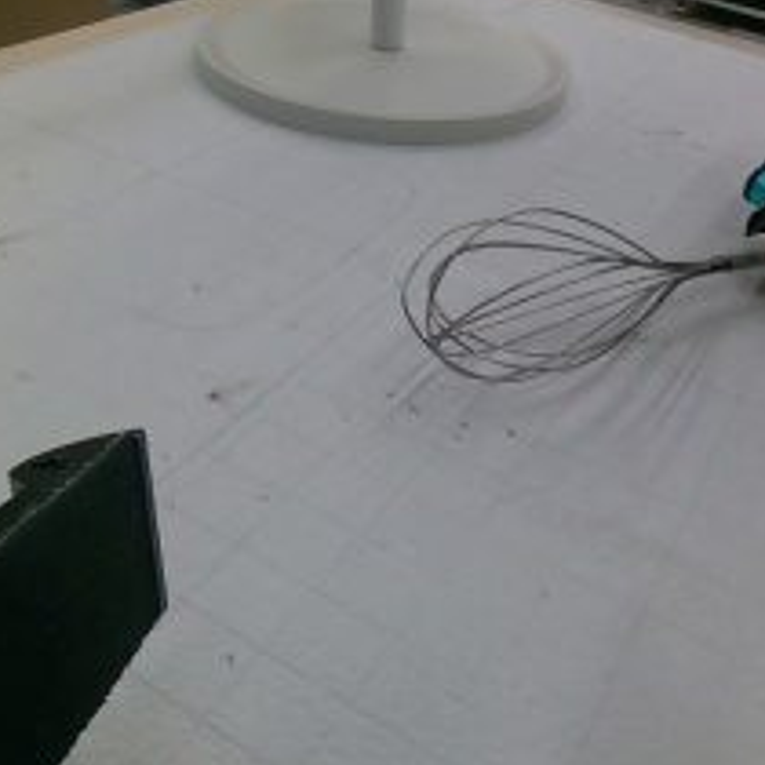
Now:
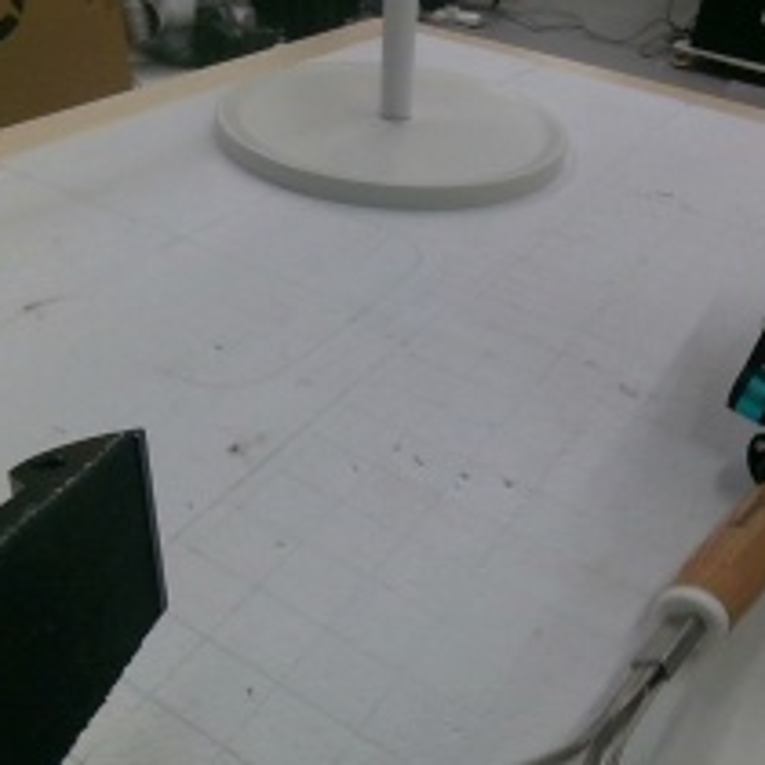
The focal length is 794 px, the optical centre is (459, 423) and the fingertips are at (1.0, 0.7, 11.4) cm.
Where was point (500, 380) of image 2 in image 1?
[502, 324]
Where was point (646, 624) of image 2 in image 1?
[661, 585]
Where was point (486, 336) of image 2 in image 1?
[486, 278]
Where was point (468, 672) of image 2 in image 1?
[468, 636]
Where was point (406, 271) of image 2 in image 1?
[399, 208]
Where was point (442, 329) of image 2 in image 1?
[439, 270]
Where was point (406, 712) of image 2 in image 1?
[401, 680]
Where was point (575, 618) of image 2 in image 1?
[585, 578]
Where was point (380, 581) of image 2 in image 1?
[374, 538]
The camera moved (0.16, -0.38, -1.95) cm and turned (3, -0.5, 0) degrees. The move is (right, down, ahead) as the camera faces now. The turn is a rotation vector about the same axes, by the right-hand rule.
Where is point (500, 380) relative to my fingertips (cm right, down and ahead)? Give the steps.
In image 1: (502, 324)
Lens distortion: small
Corrected for the turn = (502, 324) rotated by (-3, 0.5, 0) degrees = (509, 366)
Disparity in y = 366 - 380 = -14 px
Pixels from centre = 366 - 423 = -57 px
Depth = (focal length · move down - pixels from centre · move ahead) / disparity = (794 · (-0.38) - (-57) · (-1.95)) / (-14) = (-301.72 - 111.15) / (-14) = -412.87 / (-14) = 29.5 cm
Right of the camera = (x - centre x) · depth / focal length = (500 - 459) · 29.5 / 794 = 1.5 cm
Down from the camera = (y - centre y) · depth / focal length = (380 - 423) · 29.5 / 794 = -1.6 cm
From the fingertips = (right, down, depth) - fingertips = (1.5, -1.6, 29.5) - (1.0, 0.7, 11.4) = (0.5, -2.3, 18.1) cm
Is that point where the fingertips would close? no
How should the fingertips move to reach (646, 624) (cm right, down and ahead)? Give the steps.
In image 1: (661, 585)
Lens distortion: small
Corrected for the turn = (661, 585) rotated by (-3, 0.5, 0) degrees = (671, 629)
Disparity in x = 671 - 646 = 25 px
Pixels from centre = 671 - 459 = 212 px
Depth = (focal length · move right - pixels from centre · move ahead) / disparity = (794 · 0.16 - 212 · (-1.95)) / 25 = (127.04 - (-413.4)) / 25 = 540.44 / 25 = 21.6 cm
Right of the camera = (x - centre x) · depth / focal length = (646 - 459) · 21.6 / 794 = 5.1 cm
Down from the camera = (y - centre y) · depth / focal length = (624 - 423) · 21.6 / 794 = 5.5 cm
From the fingertips = (right, down, depth) - fingertips = (5.1, 5.5, 21.6) - (1.0, 0.7, 11.4) = (4.1, 4.8, 10.2) cm
Is that point where the fingertips would close? no
